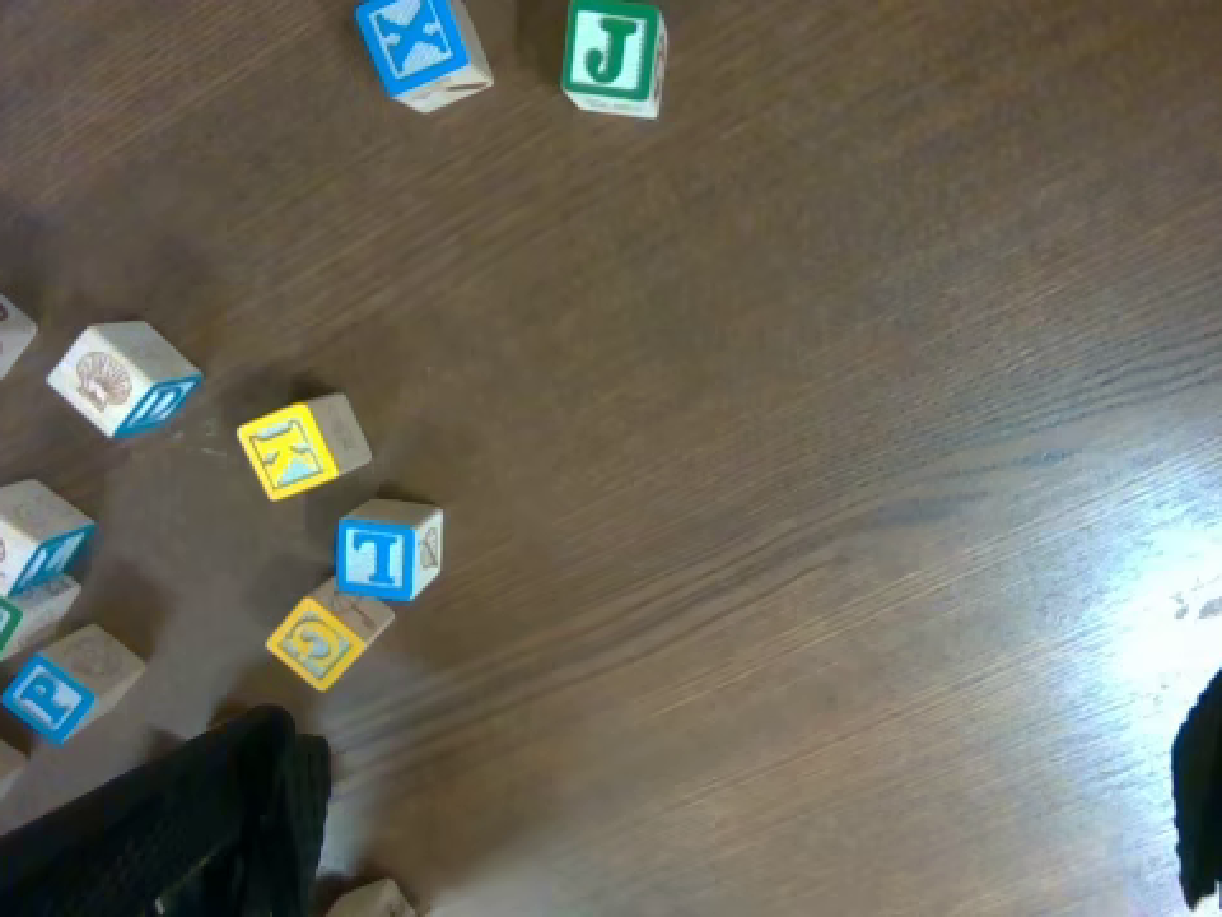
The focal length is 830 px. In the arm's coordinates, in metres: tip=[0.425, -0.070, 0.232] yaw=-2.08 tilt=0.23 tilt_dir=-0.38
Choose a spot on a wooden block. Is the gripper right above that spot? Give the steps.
Wooden block: pixel (123, 378)
Where the gripper would land: (729, 426)
Gap right in the picture ≈ -0.224 m
Gap up in the picture ≈ 0.019 m
Picture right, in the arm's axes = (cos(yaw), sin(yaw)) = (cos(-2.08), sin(-2.08)) = (-0.487, -0.873)
Picture up, in the arm's axes = (-sin(yaw), cos(yaw)) = (0.873, -0.487)
Move = gap right · picture right + gap up · picture up = -0.224 · (-0.487, -0.873) + 0.019 · (0.873, -0.487) = (0.126, 0.186) m
Target = tip + move = (0.425, -0.070) + (0.126, 0.186) = (0.551, 0.116) m
Length of the move = √(0.126² + 0.186²) = 0.225 m
Lined up (within 0.02 m)? 0.225 ≥ 0.02, so no
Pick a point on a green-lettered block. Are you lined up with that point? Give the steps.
Green-lettered block: pixel (617, 52)
Where the gripper would land: (729, 426)
Gap right in the picture ≈ -0.039 m
Gap up in the picture ≈ 0.131 m
Picture right, in the arm's axes = (cos(yaw), sin(yaw)) = (cos(-2.08), sin(-2.08)) = (-0.487, -0.873)
Picture up, in the arm's axes = (-sin(yaw), cos(yaw)) = (0.873, -0.487)
Move = gap right · picture right + gap up · picture up = -0.039 · (-0.487, -0.873) + 0.131 · (0.873, -0.487) = (0.133, -0.030) m
Target = tip + move = (0.425, -0.070) + (0.133, -0.030) = (0.558, -0.100) m
Length of the move = √(0.133² + (-0.030)²) = 0.136 m
Lined up (within 0.02 m)? 0.136 ≥ 0.02, so no
